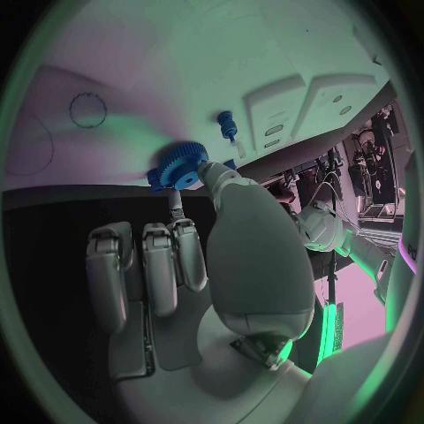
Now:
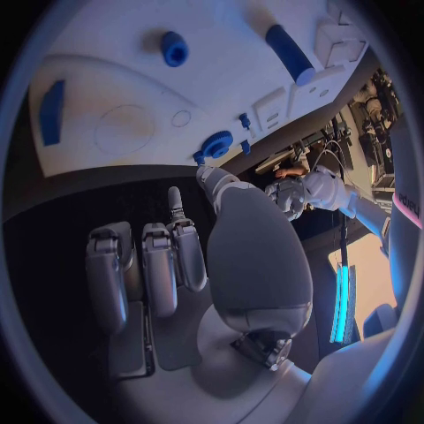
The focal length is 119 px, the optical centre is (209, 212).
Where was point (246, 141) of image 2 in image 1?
[231, 161]
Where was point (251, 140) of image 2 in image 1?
[238, 160]
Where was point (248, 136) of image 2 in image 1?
[235, 154]
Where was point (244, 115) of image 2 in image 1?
[227, 114]
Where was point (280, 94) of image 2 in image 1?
[293, 88]
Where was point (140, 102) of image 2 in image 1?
out of view
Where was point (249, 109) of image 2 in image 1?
[239, 105]
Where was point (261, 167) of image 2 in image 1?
hidden
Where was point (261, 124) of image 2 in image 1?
[256, 138]
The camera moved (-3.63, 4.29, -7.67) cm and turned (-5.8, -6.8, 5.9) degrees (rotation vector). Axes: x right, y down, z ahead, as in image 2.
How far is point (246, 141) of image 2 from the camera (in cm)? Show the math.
In image 1: (231, 161)
Lens distortion: too large to triangulate
Estimated depth ~ 25.8 cm
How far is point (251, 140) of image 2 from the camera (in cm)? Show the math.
In image 1: (238, 160)
Lens distortion: too large to triangulate
Estimated depth ~ 27.2 cm
